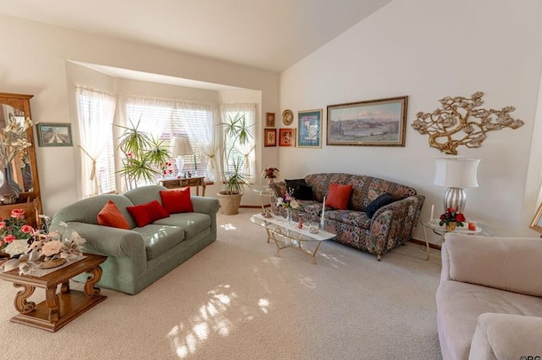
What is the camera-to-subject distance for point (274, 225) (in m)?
3.68

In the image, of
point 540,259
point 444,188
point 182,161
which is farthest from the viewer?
point 182,161

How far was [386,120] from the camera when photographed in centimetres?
431

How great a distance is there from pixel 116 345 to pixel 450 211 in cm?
345

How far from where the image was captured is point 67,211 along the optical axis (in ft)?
9.56

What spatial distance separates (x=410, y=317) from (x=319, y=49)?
4.60 meters

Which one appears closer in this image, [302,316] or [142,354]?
[142,354]

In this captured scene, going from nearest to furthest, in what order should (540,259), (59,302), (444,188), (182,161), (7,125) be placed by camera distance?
(540,259) → (59,302) → (7,125) → (444,188) → (182,161)

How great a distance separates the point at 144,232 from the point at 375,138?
3.68m

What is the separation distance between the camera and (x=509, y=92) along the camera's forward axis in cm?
318

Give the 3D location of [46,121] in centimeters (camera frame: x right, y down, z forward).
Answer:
(-286, -74, 349)

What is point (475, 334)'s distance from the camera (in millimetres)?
1325

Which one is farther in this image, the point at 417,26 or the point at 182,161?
the point at 182,161

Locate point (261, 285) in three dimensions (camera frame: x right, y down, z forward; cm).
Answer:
(-10, 112, 294)

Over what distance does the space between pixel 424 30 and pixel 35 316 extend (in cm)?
544

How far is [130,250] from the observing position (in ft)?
8.52

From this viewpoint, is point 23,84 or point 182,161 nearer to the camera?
point 23,84

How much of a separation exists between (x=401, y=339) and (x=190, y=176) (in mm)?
4474

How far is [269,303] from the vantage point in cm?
260

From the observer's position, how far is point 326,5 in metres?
3.90

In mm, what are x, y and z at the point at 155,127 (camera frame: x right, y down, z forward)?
(-2185, -1007, 5200)

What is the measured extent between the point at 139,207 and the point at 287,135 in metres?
3.47

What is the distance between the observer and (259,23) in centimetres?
404
